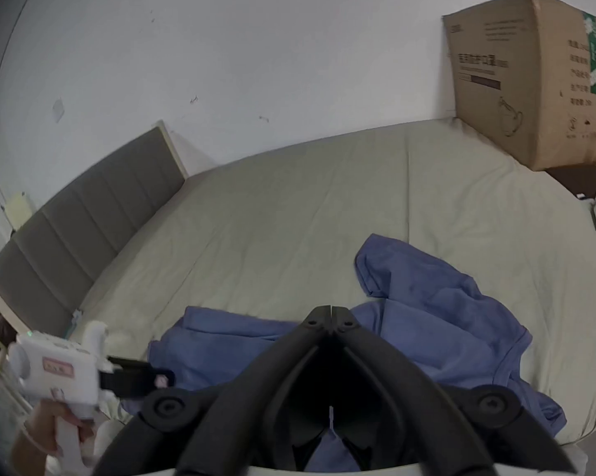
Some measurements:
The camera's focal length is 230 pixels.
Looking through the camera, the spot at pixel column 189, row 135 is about 44.5 in away.
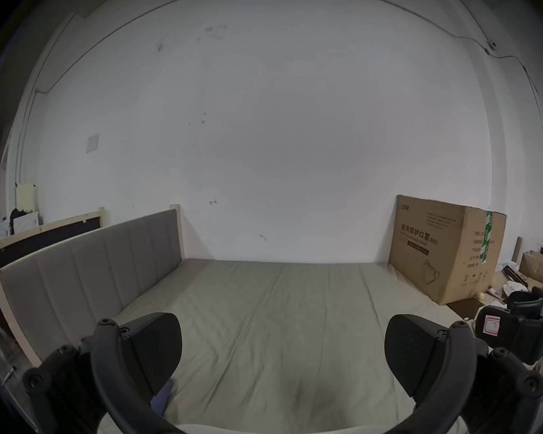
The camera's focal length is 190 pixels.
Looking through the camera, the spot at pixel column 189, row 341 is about 19.2 in away.
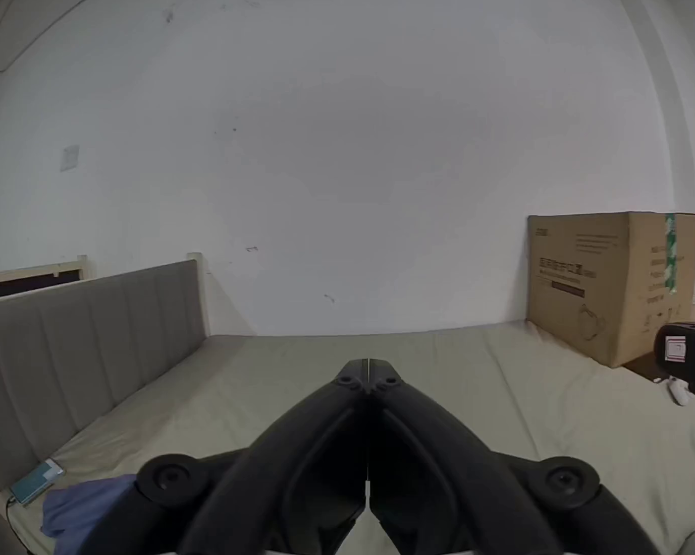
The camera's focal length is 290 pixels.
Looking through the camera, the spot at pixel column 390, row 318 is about 48.4 in away.
